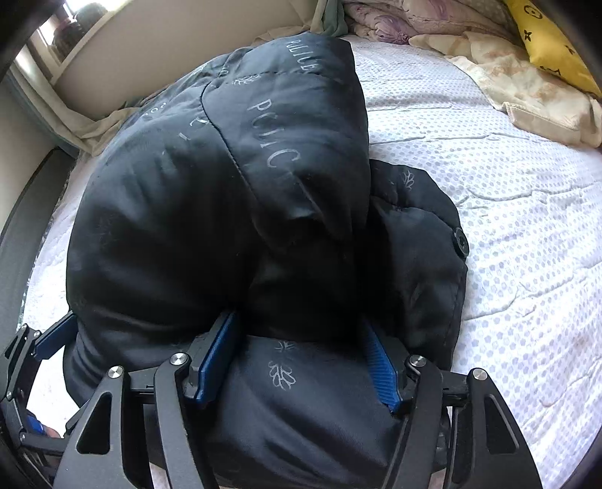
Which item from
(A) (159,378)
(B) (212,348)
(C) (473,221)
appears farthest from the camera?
(C) (473,221)

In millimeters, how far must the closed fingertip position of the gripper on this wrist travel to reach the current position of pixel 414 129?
187

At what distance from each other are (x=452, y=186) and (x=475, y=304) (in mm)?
83

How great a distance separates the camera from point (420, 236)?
9.0cm

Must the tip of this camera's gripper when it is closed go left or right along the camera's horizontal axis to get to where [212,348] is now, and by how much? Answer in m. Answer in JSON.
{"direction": "left", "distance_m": 0.034}

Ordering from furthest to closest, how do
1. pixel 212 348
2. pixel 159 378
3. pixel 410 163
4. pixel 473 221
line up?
pixel 410 163 → pixel 473 221 → pixel 212 348 → pixel 159 378

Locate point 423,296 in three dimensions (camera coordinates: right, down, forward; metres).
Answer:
(0.051, 0.016, 0.084)

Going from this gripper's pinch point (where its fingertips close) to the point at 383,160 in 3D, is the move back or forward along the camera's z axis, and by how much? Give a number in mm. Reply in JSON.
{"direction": "forward", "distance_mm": 29}

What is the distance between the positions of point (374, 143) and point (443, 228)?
11.2 centimetres

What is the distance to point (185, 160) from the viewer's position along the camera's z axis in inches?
3.35

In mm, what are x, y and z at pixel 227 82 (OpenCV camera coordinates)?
(-40, -100, 101)

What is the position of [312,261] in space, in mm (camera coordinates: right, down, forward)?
(5, 2, 84)

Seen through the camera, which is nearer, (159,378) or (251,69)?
(159,378)

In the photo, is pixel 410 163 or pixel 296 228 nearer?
pixel 296 228

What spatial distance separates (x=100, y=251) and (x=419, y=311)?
0.15 metres

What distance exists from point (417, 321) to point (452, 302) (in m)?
0.02

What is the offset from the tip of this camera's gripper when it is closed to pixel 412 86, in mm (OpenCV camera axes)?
(141, -247, 74)

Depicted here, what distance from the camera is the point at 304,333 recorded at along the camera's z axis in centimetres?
9.9

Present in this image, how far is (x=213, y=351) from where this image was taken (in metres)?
0.08

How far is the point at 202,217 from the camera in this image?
8.7cm

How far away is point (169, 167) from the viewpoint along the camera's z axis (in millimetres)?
86

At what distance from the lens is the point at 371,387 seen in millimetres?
75

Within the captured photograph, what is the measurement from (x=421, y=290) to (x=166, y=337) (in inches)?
4.57

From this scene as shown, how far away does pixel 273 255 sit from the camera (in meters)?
0.09

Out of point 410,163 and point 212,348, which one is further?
point 410,163

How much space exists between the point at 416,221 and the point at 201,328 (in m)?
0.11

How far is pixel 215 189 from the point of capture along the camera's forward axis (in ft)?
0.28
